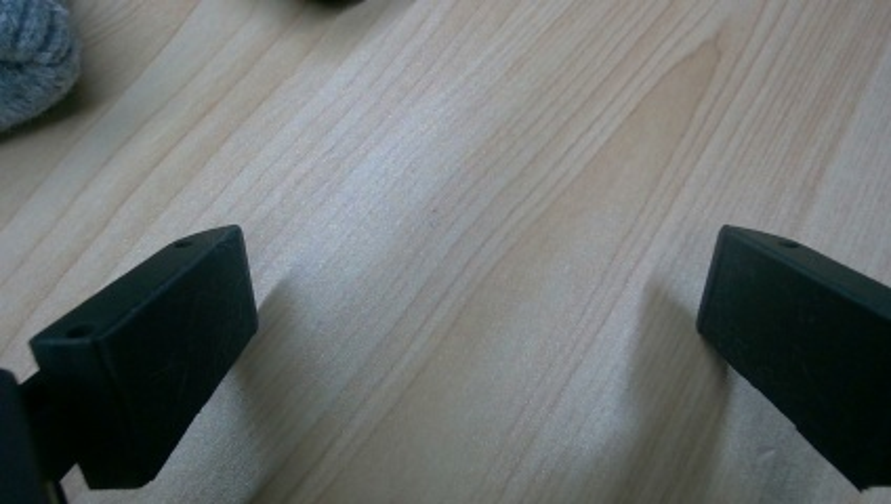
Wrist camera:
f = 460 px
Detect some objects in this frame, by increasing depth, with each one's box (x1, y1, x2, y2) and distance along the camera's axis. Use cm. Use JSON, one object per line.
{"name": "black object", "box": [0, 227, 258, 502], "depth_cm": 5.7}
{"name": "black object", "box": [698, 227, 891, 489], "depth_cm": 7.0}

